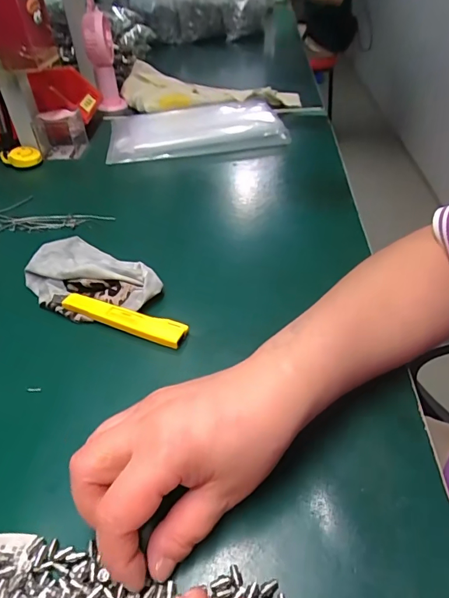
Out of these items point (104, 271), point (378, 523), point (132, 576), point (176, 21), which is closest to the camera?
point (132, 576)

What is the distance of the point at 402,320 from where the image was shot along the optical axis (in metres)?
0.28

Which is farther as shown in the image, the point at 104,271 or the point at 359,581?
the point at 104,271

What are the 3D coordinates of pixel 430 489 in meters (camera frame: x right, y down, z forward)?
(0.117, 0.109, 0.240)

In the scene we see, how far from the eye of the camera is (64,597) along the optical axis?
20.7 centimetres

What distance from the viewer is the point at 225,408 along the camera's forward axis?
0.21m

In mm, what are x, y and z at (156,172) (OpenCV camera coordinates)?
(-95, -177, 588)

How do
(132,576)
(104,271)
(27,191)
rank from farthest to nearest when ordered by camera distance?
(27,191) → (104,271) → (132,576)

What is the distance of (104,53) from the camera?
74.4cm

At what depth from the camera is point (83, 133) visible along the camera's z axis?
65.0 cm

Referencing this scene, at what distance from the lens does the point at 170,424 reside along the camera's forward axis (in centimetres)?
20.4

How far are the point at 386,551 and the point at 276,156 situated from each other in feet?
1.65

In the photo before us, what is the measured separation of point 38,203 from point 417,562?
2.139ft

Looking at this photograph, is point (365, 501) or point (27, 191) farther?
point (27, 191)

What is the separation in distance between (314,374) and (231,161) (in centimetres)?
43.4

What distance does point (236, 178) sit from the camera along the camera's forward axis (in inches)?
21.95

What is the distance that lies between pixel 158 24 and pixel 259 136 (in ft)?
3.89

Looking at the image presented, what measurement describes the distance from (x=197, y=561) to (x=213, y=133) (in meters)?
0.56

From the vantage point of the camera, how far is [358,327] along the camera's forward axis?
0.884 ft

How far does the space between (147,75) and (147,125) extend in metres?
0.22

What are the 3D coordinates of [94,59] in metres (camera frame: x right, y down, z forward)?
(-0.234, -0.432, 0.762)

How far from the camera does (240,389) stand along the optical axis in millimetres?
227

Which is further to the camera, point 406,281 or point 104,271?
point 104,271
